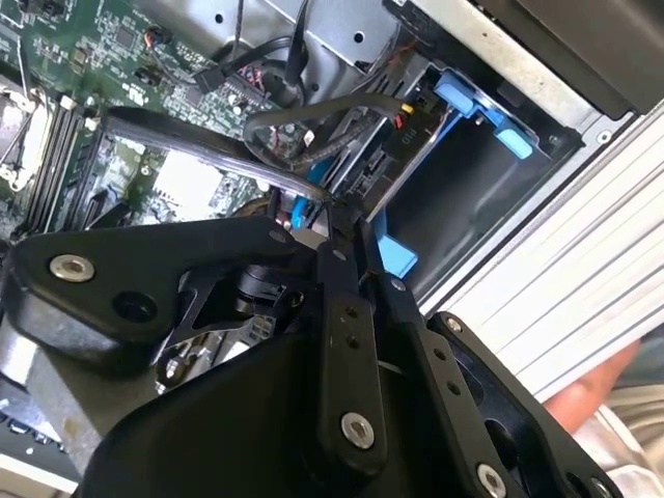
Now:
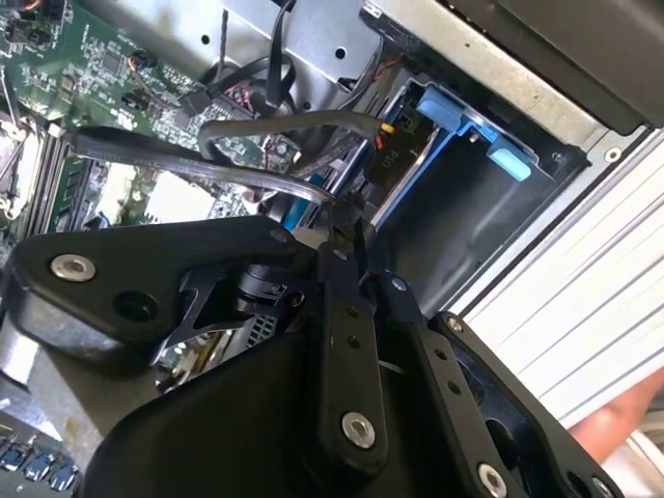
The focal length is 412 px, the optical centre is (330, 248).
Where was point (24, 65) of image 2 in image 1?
[36, 36]
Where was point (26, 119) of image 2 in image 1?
[36, 91]
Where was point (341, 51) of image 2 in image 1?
[360, 35]
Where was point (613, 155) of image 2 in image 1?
[604, 137]
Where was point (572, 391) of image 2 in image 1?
[550, 366]
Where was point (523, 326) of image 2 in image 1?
[508, 304]
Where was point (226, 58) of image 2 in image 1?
[240, 38]
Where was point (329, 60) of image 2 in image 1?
[347, 44]
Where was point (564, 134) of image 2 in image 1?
[564, 117]
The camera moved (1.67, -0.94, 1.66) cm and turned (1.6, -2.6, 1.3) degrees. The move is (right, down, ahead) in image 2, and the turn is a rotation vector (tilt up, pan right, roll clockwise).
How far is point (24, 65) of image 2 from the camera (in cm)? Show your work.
Same point in image 1: (36, 36)
Lens distortion: small
Without the rotation = (36, 36) rotated by (-1.6, 2.6, -1.3) degrees = (63, 63)
Disparity in x = 63 − 24 = 39 px
Pixels from centre = 63 − 330 = -267 px
Depth = (focal length × move right − pixels from centre × move ahead) / disparity = (412 × 1.67 − (-267) × 1.66) / 39 = (688.04 − (-443.22)) / 39 = 1131.26 / 39 = 29.0 cm
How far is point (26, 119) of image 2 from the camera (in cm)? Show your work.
Same point in image 1: (36, 91)
Lens distortion: small
Without the rotation = (36, 91) rotated by (-1.6, 2.6, -1.3) degrees = (63, 115)
Disparity in x = 63 − 26 = 37 px
Pixels from centre = 63 − 330 = -267 px
Depth = (focal length × move right − pixels from centre × move ahead) / disparity = (412 × 1.67 − (-267) × 1.66) / 37 = (688.04 − (-443.22)) / 37 = 1131.26 / 37 = 30.6 cm
